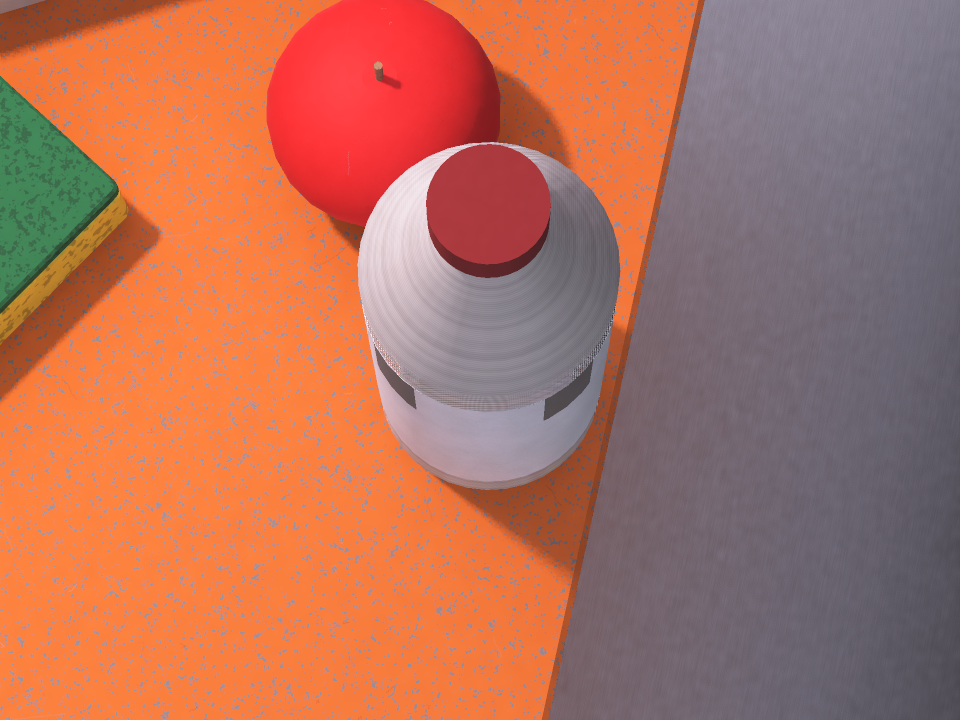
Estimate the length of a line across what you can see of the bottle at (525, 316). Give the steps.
Physical size ~ 6.5 cm
Edge pixels: (364, 316), (613, 316)
Size in pixels = 613 - 364 = 249 px
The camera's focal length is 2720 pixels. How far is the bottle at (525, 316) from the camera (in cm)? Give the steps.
Distance from the camera = focal length * physical size / size in pixels = 2720 * 6.5 / 249 = 71.0 cm
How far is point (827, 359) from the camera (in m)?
1.791
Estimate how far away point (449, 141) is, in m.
0.807
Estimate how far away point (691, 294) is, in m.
1.801
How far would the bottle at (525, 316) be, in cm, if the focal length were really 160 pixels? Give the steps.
Distance from the camera = focal length * physical size / size in pixels = 160 * 6.5 / 249 = 4.2 cm
